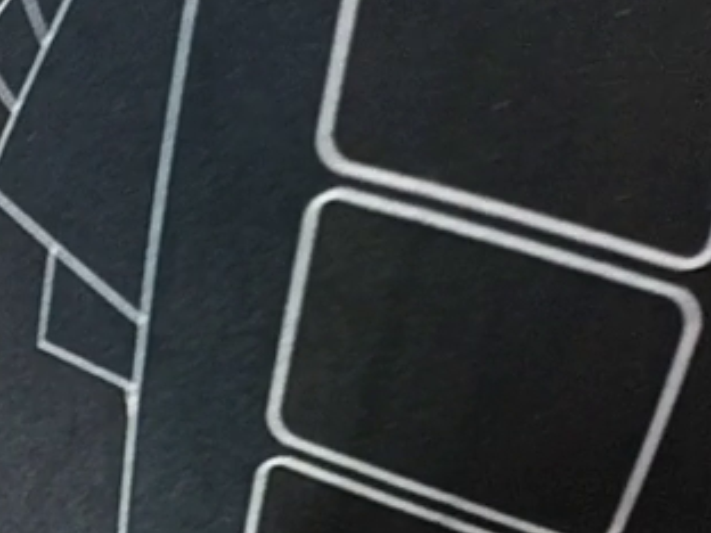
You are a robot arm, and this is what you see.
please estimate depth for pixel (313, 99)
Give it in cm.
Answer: I'd estimate 8.9 centimeters.
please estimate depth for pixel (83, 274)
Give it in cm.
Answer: I'd estimate 10.5 centimeters.
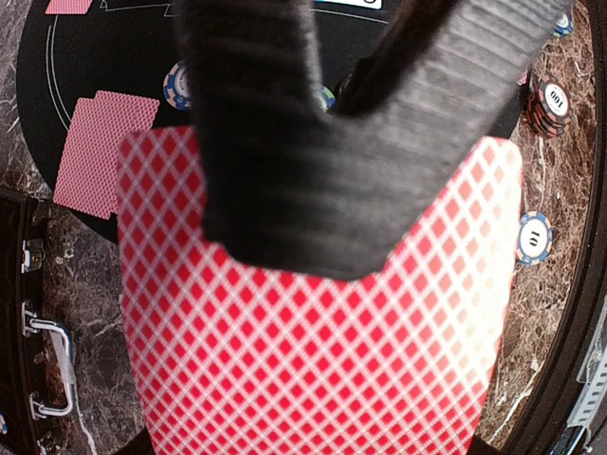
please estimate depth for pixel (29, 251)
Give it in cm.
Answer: I'd estimate 19.4 centimeters.
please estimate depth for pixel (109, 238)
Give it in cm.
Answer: I'd estimate 21.6 centimeters.
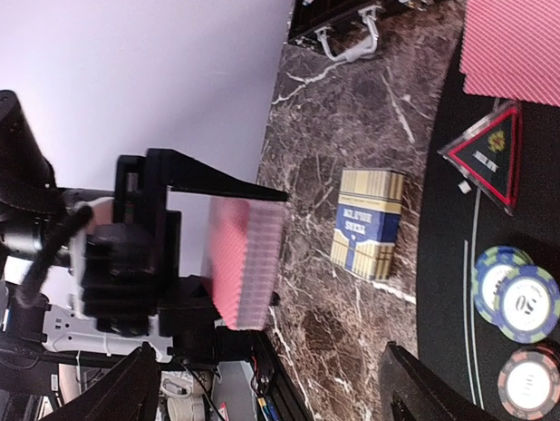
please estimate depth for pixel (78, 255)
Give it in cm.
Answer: I'd estimate 9.0 centimeters.
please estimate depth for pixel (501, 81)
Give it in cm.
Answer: I'd estimate 15.3 centimeters.
